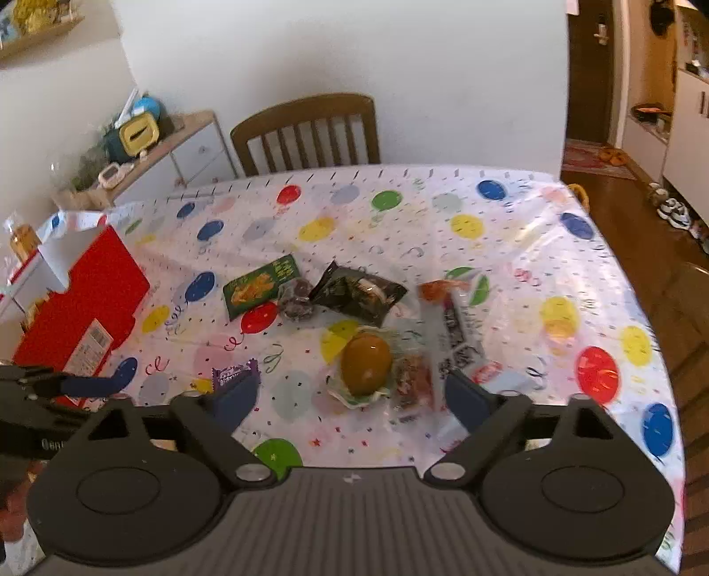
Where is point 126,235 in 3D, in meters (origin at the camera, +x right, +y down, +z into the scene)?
(-0.441, -0.119, 0.536)

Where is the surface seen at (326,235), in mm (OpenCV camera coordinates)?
(-29, -71, 388)

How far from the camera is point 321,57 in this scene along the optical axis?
875 millimetres

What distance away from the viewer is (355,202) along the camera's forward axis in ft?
1.409

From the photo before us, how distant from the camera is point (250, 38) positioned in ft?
2.745

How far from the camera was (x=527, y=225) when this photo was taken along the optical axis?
1.113 feet

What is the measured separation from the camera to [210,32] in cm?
81.7

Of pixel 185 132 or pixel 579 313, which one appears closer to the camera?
pixel 579 313

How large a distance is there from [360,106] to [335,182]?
0.549m

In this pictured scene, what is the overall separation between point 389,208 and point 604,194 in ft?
6.722

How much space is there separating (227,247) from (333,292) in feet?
0.666

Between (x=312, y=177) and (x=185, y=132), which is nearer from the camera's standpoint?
(x=312, y=177)

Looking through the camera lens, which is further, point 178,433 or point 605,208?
point 605,208

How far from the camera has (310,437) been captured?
0.220m

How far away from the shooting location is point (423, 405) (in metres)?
0.219

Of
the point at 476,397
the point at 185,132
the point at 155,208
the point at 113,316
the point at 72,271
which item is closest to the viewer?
the point at 476,397

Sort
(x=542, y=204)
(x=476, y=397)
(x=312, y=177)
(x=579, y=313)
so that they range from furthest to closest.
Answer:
(x=312, y=177) > (x=542, y=204) > (x=579, y=313) > (x=476, y=397)

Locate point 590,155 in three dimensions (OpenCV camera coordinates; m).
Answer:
(1.860, -1.092, 1.910)

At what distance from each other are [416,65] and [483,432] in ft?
3.599

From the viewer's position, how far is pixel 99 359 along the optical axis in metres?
0.302

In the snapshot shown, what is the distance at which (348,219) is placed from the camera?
404 mm

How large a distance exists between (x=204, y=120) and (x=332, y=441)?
1.264m

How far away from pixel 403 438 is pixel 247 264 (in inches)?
10.53
